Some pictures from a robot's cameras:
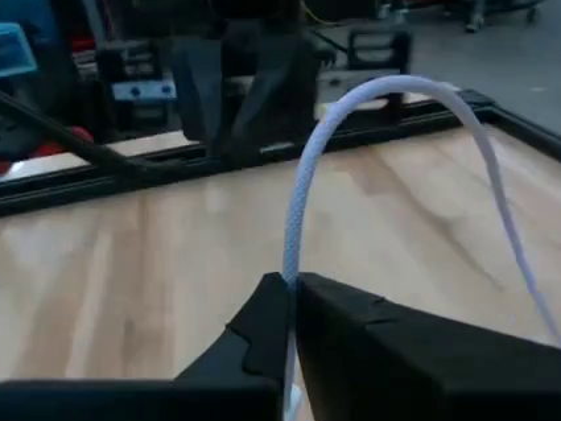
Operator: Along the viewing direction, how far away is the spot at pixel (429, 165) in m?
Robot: roughly 0.544 meters
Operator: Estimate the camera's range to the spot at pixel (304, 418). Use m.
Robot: roughly 0.279 meters
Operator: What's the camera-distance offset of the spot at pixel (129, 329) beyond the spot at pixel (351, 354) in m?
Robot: roughly 0.284 meters
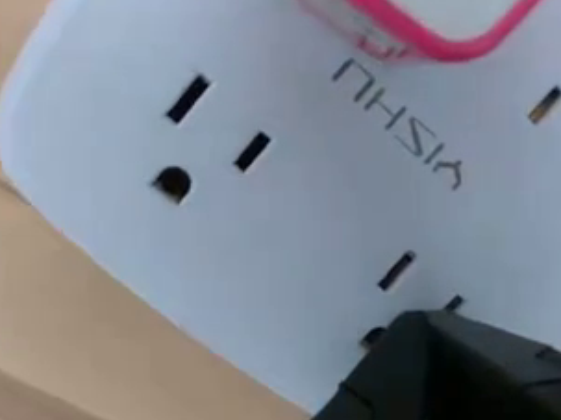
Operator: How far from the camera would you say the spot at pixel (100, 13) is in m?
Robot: roughly 0.089 meters
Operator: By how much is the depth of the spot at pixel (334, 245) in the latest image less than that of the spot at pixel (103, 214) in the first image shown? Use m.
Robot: 0.416 meters
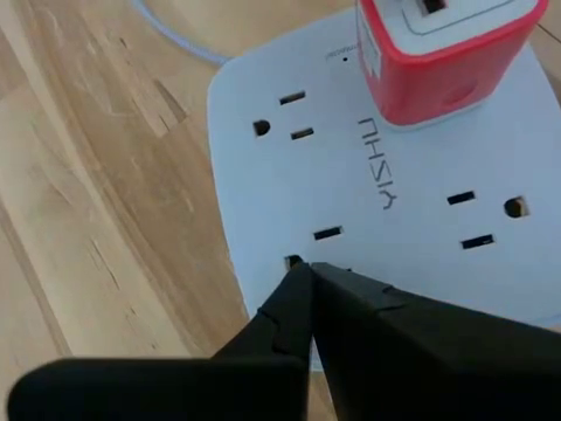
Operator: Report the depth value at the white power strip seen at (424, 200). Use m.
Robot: roughly 0.120 meters
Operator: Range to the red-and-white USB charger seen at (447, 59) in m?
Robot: roughly 0.088 meters
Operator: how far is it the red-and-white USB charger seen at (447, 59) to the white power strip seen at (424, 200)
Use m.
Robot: roughly 0.045 meters
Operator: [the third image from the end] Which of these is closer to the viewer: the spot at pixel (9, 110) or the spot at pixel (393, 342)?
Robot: the spot at pixel (393, 342)
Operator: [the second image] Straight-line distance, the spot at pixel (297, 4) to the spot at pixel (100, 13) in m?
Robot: roughly 0.028 meters
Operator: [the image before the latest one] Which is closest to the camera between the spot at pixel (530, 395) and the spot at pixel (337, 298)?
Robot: the spot at pixel (530, 395)
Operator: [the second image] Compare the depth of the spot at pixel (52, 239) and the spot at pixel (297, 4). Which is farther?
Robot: the spot at pixel (52, 239)
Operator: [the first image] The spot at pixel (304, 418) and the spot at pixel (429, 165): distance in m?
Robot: roughly 0.367 meters
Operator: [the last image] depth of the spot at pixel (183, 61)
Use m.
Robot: roughly 0.192 meters
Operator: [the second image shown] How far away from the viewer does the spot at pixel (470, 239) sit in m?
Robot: roughly 0.098 meters
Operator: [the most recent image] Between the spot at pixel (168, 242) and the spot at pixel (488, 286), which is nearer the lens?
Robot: the spot at pixel (488, 286)
